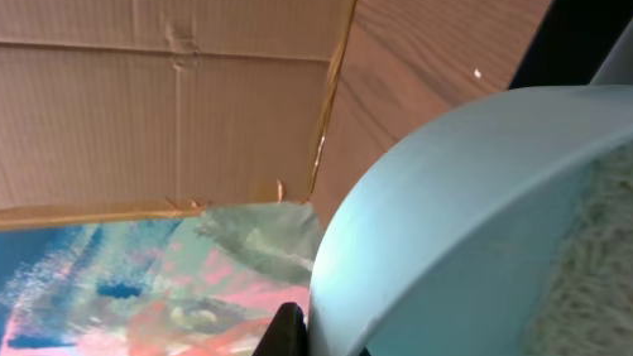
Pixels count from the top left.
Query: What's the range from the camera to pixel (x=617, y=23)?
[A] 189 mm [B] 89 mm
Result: [A]
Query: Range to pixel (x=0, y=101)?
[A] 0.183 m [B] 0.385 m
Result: [B]
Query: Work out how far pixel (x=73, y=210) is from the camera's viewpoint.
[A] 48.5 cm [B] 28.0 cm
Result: [A]
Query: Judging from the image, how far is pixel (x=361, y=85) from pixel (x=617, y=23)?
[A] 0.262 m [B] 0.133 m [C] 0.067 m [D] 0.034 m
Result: [A]
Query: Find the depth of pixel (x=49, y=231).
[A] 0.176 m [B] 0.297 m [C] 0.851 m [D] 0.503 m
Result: [D]
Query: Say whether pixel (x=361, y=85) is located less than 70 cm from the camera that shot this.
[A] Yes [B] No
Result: [A]
